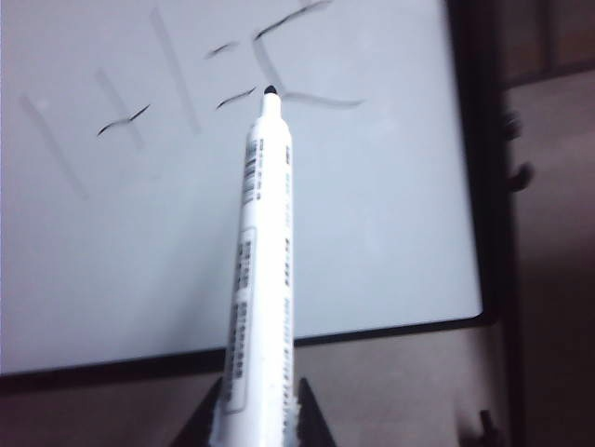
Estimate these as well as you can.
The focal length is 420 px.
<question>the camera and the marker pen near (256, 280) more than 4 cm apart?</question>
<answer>Yes.</answer>
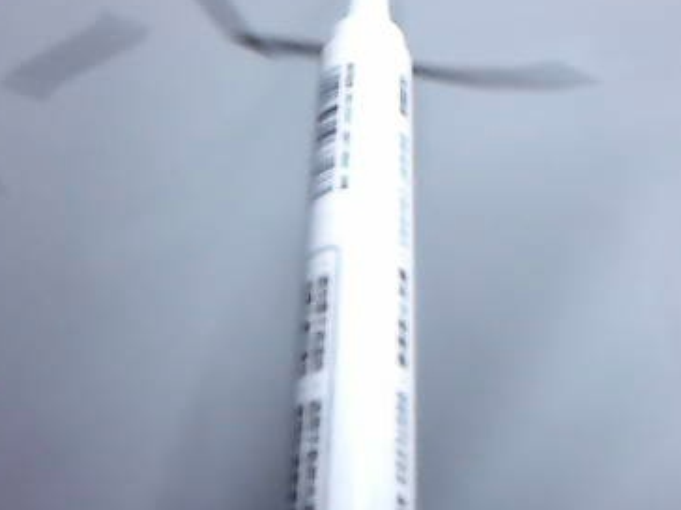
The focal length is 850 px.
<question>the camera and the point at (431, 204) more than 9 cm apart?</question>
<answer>Yes.</answer>
